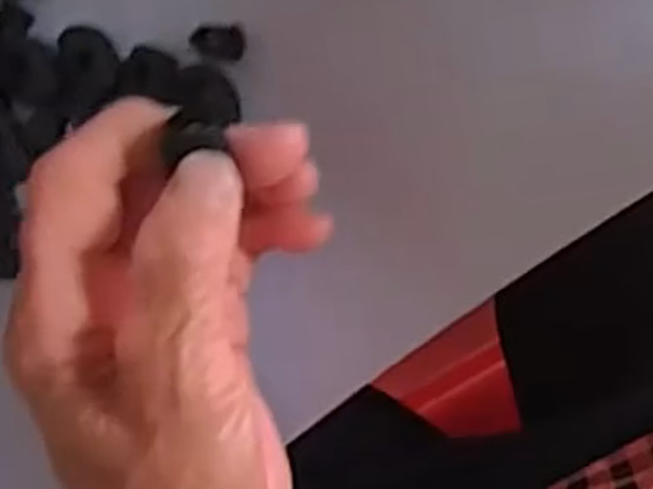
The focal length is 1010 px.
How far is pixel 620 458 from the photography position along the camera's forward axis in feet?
1.347

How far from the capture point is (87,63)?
1.034 ft

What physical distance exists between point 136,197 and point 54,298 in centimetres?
3.2

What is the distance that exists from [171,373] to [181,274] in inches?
0.92

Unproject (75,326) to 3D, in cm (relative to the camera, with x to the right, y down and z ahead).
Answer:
(-6.0, 2.0, 25.2)

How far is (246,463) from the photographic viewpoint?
24.7 centimetres

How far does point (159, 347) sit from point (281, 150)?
6.4 cm

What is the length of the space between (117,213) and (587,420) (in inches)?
12.23

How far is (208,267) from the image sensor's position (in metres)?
0.243

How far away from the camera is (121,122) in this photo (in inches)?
10.26

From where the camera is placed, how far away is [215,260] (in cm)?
24.5

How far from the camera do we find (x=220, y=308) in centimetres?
24.6

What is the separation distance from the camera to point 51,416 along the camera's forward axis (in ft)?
0.813

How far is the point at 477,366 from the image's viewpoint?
555 millimetres

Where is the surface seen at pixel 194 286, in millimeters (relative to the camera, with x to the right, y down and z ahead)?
(-30, 10, 241)

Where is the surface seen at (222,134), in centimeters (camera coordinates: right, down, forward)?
(-2.6, -2.7, 26.0)
